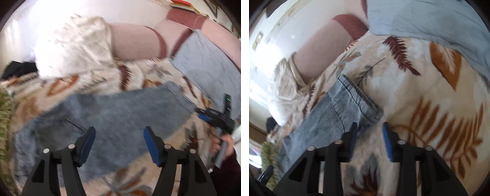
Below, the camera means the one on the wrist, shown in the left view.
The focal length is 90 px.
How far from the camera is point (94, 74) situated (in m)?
0.38

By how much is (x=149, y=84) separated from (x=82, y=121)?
282mm

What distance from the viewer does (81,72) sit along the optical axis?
35.9 cm

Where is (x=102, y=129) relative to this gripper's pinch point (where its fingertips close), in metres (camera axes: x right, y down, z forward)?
(-0.042, 0.029, 0.089)

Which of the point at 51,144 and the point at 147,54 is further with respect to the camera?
the point at 147,54

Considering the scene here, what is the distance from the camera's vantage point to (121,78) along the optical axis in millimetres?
359

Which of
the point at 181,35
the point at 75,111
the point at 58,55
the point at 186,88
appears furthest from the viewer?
the point at 181,35

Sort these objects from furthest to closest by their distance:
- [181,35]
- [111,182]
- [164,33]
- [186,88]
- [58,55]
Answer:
[164,33] → [181,35] → [186,88] → [58,55] → [111,182]

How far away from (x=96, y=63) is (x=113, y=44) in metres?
0.16

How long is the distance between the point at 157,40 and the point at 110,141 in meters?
0.66

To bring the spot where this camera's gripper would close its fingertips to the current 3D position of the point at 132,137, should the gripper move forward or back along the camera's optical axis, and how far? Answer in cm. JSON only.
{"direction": "forward", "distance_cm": 8.7}

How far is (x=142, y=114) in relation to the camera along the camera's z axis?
25.9 centimetres

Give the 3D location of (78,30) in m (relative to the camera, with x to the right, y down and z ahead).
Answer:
(-0.190, -0.340, 0.300)

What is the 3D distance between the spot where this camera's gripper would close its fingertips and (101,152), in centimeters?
9.8

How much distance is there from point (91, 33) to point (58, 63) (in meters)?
0.20

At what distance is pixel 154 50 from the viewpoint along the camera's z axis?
1.673ft

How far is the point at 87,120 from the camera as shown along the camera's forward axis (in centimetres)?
22.6

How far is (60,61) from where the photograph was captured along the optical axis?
295 mm

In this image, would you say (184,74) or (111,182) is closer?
(111,182)

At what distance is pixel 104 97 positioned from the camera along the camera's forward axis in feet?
0.91

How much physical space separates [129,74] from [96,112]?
0.756 feet

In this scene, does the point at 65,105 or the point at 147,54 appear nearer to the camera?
the point at 65,105

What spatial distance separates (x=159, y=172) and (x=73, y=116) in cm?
26.3

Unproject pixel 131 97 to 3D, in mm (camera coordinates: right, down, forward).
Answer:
(40, -19, 288)

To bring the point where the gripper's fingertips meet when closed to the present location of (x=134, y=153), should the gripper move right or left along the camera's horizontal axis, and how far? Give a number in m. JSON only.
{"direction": "right", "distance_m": 0.036}

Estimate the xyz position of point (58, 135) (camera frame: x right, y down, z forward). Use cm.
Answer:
(-14.3, 7.6, 17.6)

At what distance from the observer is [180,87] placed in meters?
0.38
